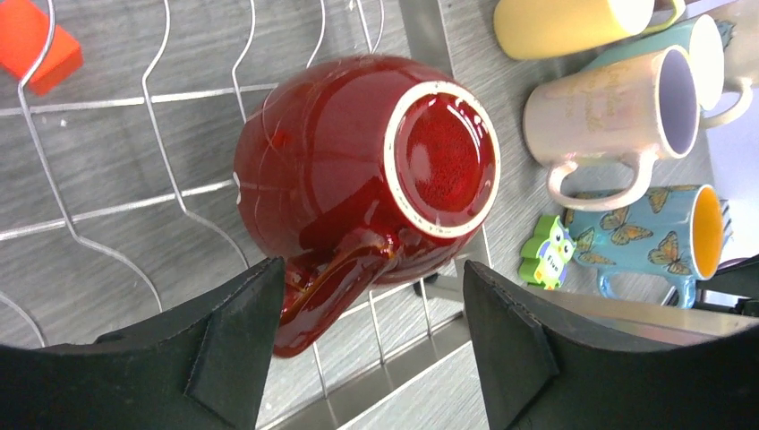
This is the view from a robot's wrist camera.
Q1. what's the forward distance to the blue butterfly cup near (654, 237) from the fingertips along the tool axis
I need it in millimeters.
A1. Estimated 123 mm.

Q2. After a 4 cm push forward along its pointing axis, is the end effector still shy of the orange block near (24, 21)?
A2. Yep

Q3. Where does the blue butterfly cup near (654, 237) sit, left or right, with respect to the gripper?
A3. For the blue butterfly cup near (654, 237), it's right.

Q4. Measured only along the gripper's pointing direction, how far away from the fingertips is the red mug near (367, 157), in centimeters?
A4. About 0.9 cm, forward only.

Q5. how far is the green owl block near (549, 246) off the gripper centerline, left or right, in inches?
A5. 6.5 in to the right.

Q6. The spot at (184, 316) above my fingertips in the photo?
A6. Nope.

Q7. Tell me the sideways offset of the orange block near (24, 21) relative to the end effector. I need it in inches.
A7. Something like 5.4 in to the left.

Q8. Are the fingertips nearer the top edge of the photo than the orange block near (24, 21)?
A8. Nope.

